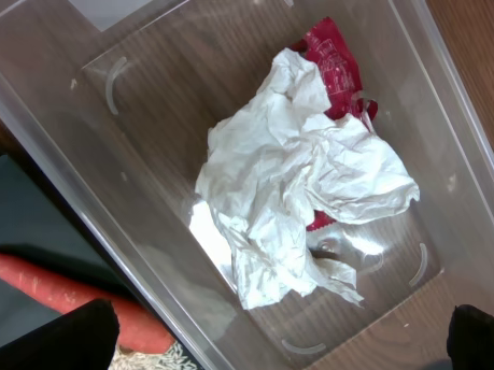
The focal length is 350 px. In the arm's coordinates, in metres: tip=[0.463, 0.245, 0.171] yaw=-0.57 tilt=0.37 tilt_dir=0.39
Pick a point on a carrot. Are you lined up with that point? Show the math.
Carrot: pixel (59, 292)
Spot straight below the gripper: (238, 214)
Error right in the picture ~ -0.116 m
Error up in the picture ~ -0.052 m
Picture right, in the arm's axes = (cos(yaw), sin(yaw)) = (cos(-0.57), sin(-0.57)) = (0.842, -0.540)
Picture up, in the arm's axes = (-sin(yaw), cos(yaw)) = (0.540, 0.842)
Move = error right * picture right + error up * picture up = -0.116 * (0.842, -0.540) + (-0.052) * (0.540, 0.842) = (-0.126, 0.019) m
New position = tip + move = (0.463, 0.245) + (-0.126, 0.019) = (0.337, 0.264) m
Length of the move = sqrt((-0.126)**2 + 0.019**2) = 0.127 m
Lined up (within 0.02 m)? 0.127 >= 0.02, so no
